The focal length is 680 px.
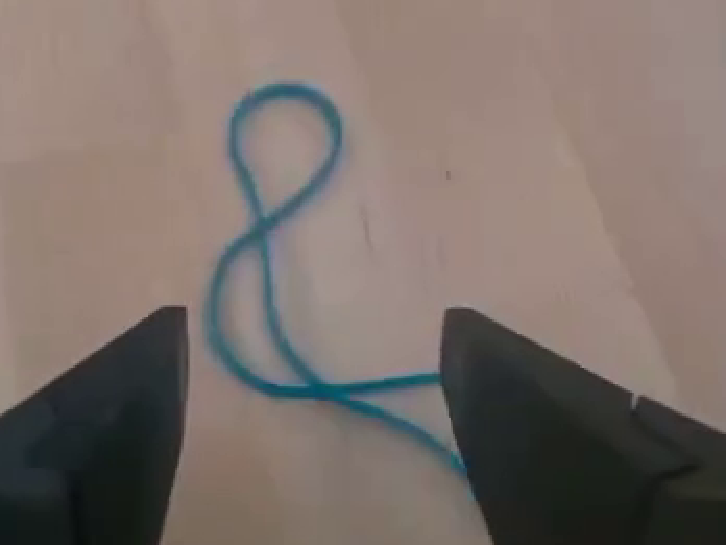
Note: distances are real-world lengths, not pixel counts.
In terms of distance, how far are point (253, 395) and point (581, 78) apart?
120mm

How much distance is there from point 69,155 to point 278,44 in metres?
0.061

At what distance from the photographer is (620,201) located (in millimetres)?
178

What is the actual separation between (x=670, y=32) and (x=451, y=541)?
0.148 meters

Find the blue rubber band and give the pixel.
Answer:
[268, 266]

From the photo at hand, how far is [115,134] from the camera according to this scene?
0.511ft

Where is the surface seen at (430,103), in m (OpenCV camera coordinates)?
(0.017, -0.043, 0.176)

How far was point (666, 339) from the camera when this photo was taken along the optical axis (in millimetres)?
168

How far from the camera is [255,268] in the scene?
0.153 meters

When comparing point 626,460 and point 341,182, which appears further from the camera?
point 341,182

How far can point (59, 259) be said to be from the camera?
144 mm

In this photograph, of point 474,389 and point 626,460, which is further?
point 474,389

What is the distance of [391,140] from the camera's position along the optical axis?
0.559ft

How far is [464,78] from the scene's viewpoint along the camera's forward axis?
18.1cm

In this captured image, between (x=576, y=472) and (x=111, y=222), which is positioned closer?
(x=576, y=472)

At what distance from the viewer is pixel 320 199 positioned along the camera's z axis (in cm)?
16.1

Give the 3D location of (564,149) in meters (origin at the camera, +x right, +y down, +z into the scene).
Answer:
(0.050, -0.031, 0.180)

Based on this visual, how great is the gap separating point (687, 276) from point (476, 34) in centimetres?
8.0
